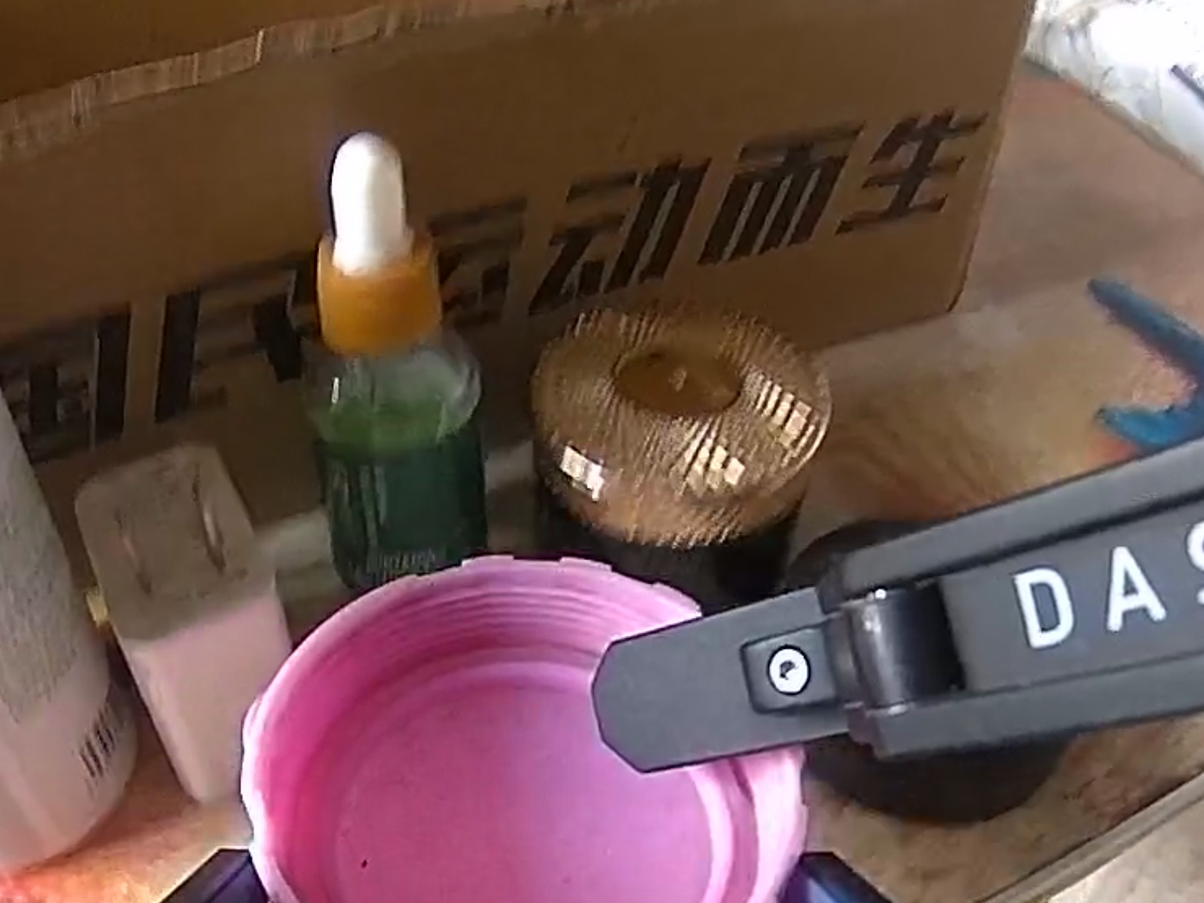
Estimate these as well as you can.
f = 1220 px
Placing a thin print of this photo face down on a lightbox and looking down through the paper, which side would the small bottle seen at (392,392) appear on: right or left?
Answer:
Right
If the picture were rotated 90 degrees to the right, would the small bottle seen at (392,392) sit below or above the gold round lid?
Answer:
Above
